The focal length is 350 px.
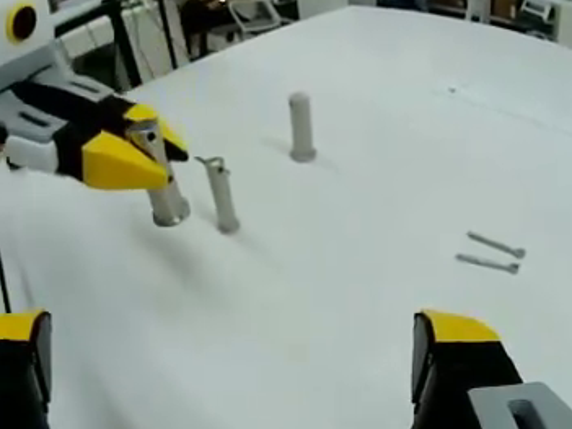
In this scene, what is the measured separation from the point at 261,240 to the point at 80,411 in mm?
177

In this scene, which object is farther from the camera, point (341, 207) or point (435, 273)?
point (341, 207)

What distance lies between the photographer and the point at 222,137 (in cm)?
38.6

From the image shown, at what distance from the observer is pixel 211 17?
2.04 metres

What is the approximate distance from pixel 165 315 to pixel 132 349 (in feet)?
0.11

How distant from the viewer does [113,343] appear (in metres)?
0.20

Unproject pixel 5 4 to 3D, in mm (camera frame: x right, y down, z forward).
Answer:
(-156, -117, 121)

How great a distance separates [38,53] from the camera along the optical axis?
0.540ft

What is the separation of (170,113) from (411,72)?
37.9 cm

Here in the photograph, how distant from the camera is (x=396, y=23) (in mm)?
767

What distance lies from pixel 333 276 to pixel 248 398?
0.10 meters

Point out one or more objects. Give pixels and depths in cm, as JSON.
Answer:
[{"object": "cotter pins", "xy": [489, 263], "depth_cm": 22.3}]

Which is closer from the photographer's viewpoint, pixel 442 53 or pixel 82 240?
pixel 82 240

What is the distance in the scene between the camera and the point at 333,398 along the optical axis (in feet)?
0.56

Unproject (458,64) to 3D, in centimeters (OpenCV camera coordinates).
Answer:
(31.8, -24.6, 51.9)

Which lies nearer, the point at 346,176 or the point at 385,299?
the point at 385,299

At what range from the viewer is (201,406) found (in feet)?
0.55

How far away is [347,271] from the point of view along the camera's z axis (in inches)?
9.26
